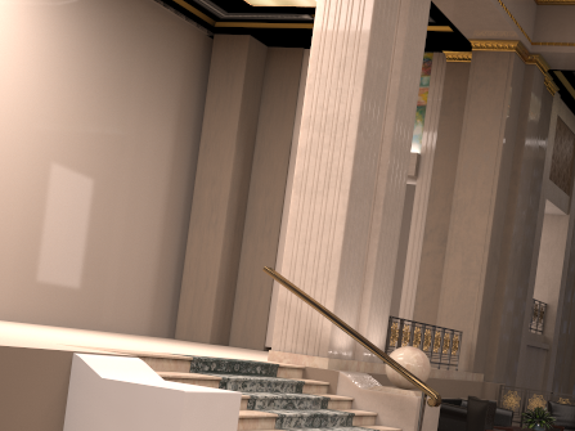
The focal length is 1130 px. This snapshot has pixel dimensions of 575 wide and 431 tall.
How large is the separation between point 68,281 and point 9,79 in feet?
10.5

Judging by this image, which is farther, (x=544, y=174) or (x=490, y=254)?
(x=544, y=174)

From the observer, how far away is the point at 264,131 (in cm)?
2059

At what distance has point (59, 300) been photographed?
1734cm

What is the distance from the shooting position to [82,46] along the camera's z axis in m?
17.5

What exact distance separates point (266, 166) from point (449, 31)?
4.11 meters

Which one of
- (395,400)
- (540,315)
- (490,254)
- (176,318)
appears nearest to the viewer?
(395,400)

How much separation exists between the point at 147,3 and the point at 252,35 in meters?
2.06

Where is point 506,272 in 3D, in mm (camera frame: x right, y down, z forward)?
(3554, 910, 18276)

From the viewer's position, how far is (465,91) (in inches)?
751

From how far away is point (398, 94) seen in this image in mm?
13699

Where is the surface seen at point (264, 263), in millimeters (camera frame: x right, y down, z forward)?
(-405, 849, 20181)

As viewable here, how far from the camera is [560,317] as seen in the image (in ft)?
75.1

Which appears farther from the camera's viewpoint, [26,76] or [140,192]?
[140,192]

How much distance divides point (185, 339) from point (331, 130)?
26.2ft

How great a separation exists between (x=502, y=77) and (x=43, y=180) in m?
7.22

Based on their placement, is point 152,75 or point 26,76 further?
point 152,75

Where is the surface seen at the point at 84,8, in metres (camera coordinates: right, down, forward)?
(-2.98, -3.02, 17.51)

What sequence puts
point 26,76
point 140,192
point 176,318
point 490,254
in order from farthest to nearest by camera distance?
point 176,318 → point 140,192 → point 490,254 → point 26,76

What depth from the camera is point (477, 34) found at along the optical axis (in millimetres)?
18023

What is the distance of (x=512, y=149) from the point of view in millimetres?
18470

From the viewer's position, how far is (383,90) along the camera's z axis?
43.6 feet

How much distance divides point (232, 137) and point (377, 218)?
6.92 meters
